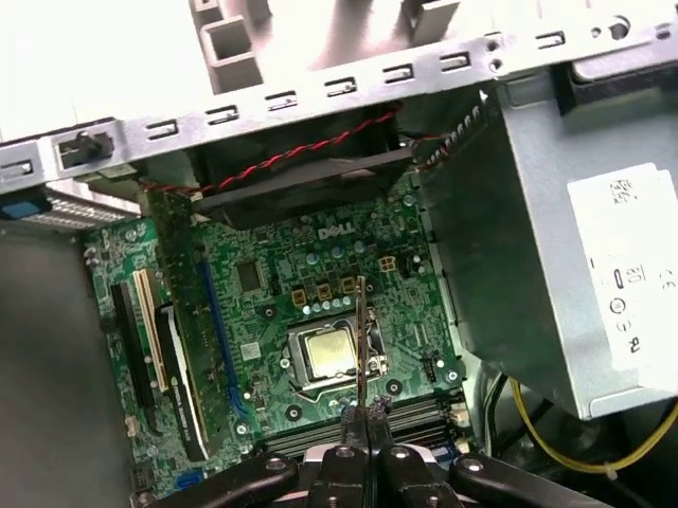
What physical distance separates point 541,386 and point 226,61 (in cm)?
27.3

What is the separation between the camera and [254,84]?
30.8 cm

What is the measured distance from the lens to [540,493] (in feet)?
0.310

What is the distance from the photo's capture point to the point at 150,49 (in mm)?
321

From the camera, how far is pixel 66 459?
241 millimetres

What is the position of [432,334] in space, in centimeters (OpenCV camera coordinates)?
(7.0, 5.5, 30.9)

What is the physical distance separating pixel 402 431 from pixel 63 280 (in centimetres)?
25.6

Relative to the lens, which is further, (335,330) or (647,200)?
(335,330)

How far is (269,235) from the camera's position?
30.7 cm

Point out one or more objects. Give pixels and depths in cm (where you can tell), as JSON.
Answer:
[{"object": "stick", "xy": [361, 338]}, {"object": "upright expansion card", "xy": [175, 308], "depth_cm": 23.3}]

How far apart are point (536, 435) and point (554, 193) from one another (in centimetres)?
17.8

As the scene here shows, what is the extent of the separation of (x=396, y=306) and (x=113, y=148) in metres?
0.214

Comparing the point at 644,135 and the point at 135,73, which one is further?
the point at 135,73

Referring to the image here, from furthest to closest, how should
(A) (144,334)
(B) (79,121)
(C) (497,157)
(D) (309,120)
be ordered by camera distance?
(B) (79,121) → (A) (144,334) → (C) (497,157) → (D) (309,120)

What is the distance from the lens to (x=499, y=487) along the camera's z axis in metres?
0.098

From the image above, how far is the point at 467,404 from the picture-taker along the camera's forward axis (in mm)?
316

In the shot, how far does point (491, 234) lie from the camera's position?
213 mm

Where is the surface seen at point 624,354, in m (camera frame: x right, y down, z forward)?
(0.116, 0.038, 0.167)
